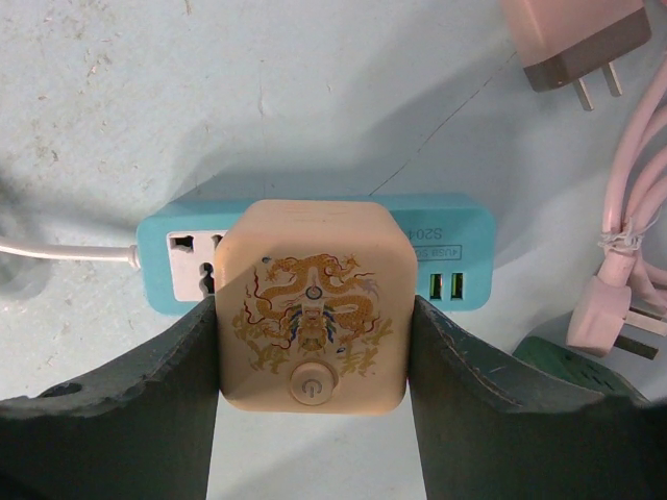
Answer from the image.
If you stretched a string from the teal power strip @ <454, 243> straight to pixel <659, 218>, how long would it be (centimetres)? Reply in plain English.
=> 11.1 centimetres or so.
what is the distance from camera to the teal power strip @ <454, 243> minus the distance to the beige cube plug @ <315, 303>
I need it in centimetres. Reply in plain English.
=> 7.4 centimetres, approximately.
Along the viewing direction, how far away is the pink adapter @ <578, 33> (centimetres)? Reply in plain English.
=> Estimated at 17.6 centimetres.
